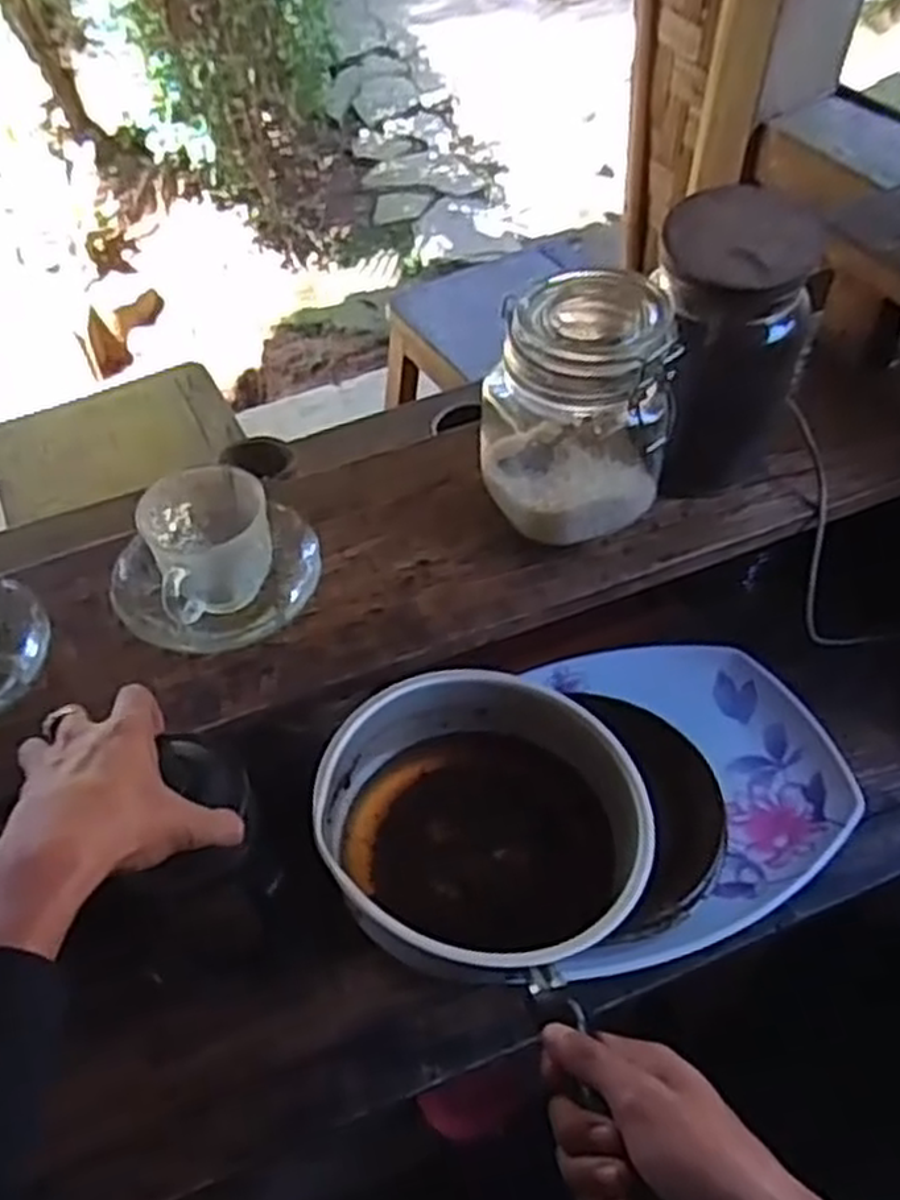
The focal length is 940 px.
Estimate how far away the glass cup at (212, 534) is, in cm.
62.0
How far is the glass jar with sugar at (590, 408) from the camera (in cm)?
60.5
